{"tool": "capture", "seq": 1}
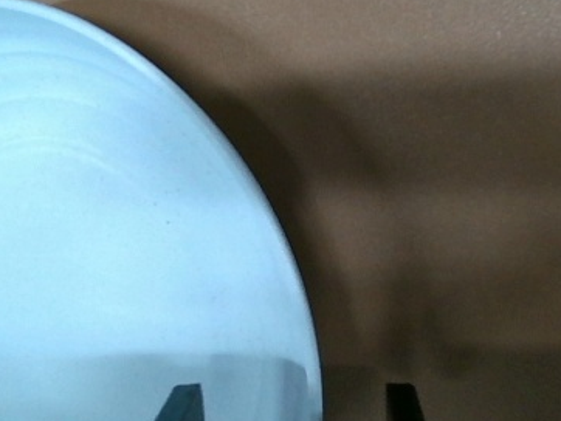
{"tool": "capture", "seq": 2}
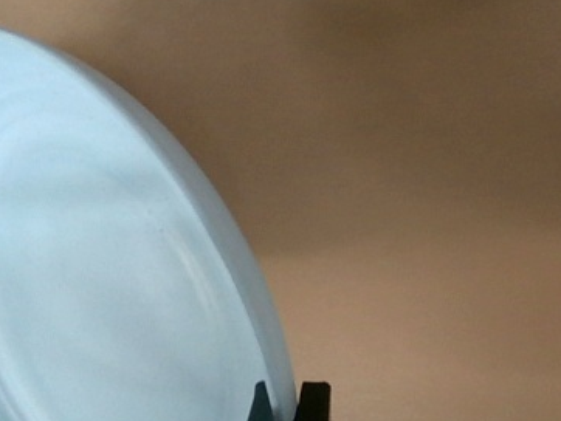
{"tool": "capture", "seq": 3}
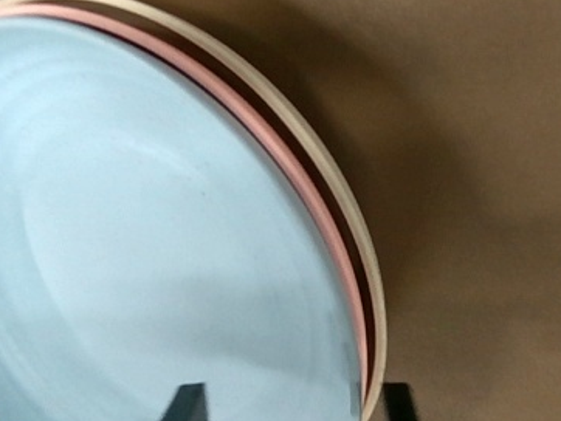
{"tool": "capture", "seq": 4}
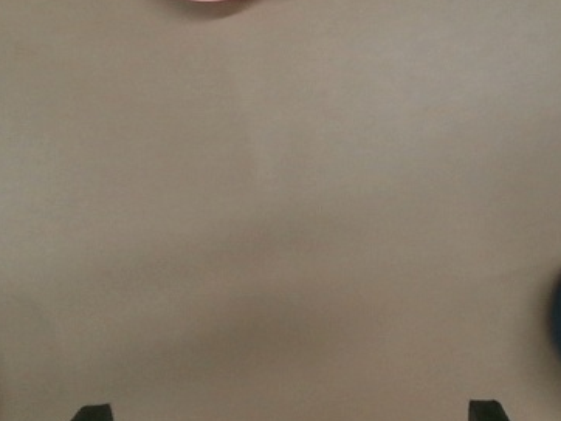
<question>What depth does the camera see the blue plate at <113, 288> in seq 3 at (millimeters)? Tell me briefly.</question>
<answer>The camera is 236 millimetres from the blue plate at <113, 288> in seq 3.</answer>
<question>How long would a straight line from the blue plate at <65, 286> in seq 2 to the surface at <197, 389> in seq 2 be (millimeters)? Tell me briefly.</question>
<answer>I'd say 67 millimetres.</answer>
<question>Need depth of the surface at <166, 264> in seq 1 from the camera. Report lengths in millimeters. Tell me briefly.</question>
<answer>Its depth is about 187 millimetres.</answer>
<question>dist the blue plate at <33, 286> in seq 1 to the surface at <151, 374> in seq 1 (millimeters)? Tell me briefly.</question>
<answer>51 millimetres</answer>
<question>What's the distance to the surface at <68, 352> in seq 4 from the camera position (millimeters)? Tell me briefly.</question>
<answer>The surface at <68, 352> in seq 4 sits about 623 millimetres away.</answer>
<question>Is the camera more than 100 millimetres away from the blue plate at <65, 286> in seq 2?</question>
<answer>Yep</answer>
